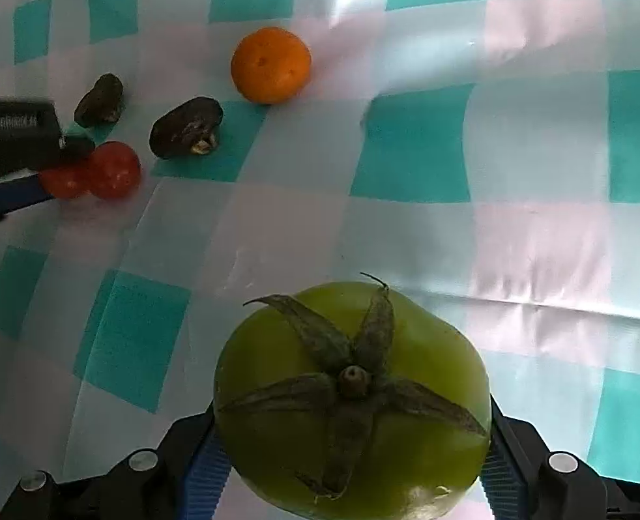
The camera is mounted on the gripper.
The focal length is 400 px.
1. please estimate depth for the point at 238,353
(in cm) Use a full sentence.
From the viewpoint of this photo, the point at 238,353 is 8.7cm away.
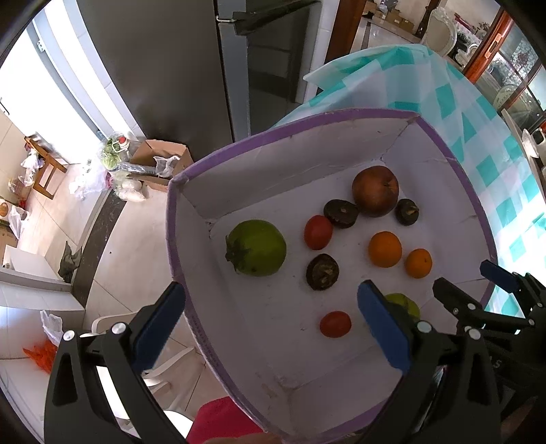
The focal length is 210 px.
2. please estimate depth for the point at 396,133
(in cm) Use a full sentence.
From the viewpoint of this photo, the point at 396,133 is 23.0cm away.
